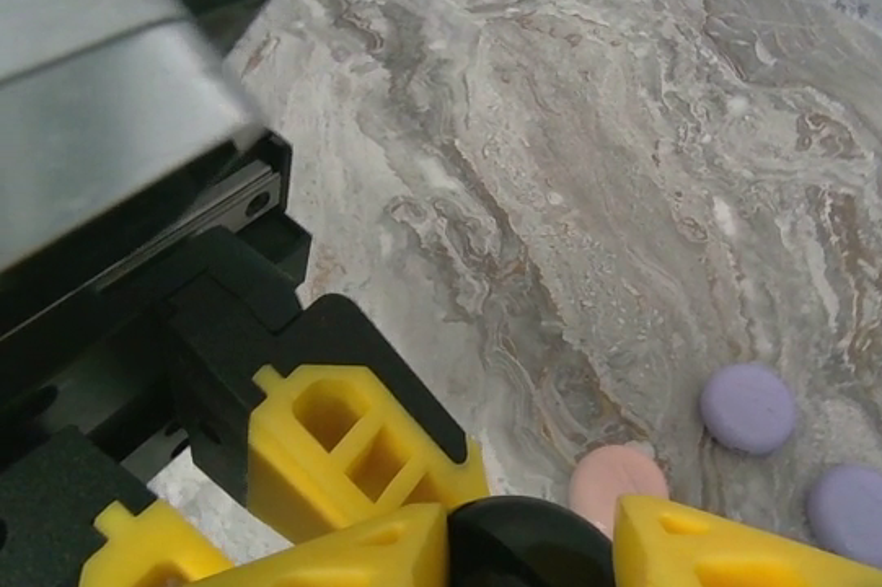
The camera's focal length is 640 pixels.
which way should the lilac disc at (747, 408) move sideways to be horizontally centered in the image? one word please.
left
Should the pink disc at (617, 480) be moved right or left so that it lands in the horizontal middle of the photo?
left
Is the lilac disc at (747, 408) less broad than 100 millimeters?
yes
